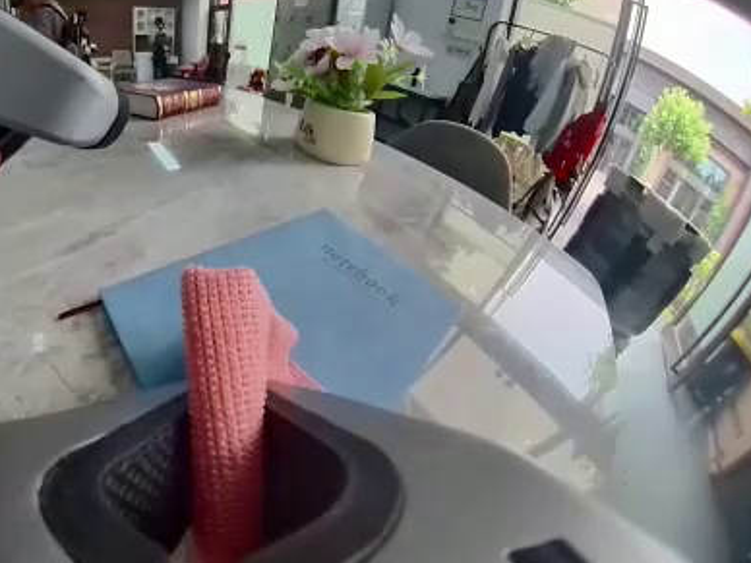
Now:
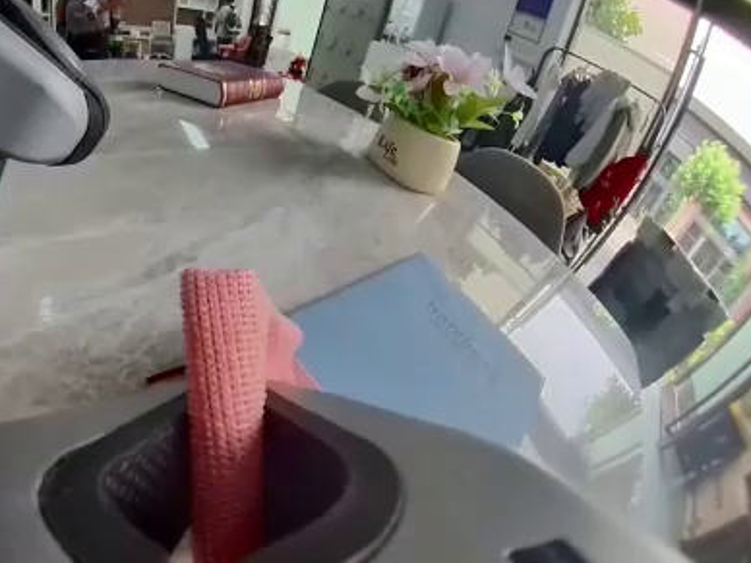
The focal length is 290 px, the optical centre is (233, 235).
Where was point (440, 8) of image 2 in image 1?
[384, 3]
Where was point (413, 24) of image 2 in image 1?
[360, 22]
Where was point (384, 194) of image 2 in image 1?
[302, 170]
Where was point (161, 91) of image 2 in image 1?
hidden
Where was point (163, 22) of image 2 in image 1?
[123, 51]
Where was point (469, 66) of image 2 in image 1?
[360, 40]
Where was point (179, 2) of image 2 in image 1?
[136, 30]
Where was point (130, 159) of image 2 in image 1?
[70, 169]
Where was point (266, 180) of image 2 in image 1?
[187, 171]
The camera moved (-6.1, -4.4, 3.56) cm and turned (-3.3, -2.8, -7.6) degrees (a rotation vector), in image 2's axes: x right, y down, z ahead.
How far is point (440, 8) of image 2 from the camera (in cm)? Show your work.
Match in image 1: (384, 3)
Lens distortion: too large to triangulate
Depth by eye ≈ 201.9 cm
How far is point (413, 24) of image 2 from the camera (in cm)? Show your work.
Match in image 1: (360, 22)
Lens distortion: too large to triangulate
Depth by eye ≈ 214.1 cm
